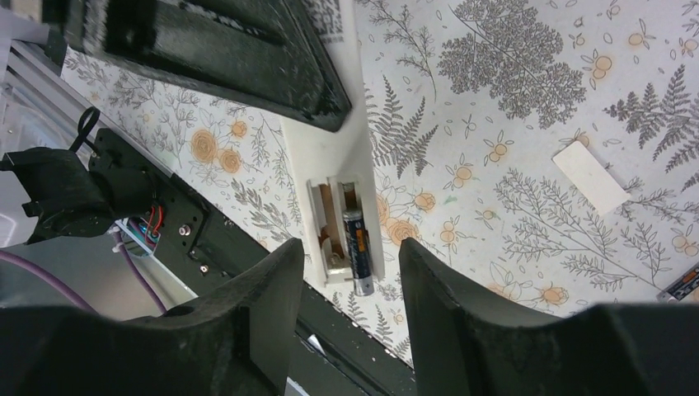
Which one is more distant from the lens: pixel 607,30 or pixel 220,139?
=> Pixel 220,139
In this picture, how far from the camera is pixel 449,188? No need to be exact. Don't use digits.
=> Three hundred twenty-eight millimetres
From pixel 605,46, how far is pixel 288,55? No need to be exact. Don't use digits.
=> Two hundred sixty-nine millimetres
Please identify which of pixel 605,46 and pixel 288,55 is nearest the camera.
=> Pixel 288,55
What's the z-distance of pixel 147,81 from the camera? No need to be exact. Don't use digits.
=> Four hundred thirty-four millimetres
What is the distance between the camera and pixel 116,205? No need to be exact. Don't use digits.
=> Three hundred ninety-seven millimetres
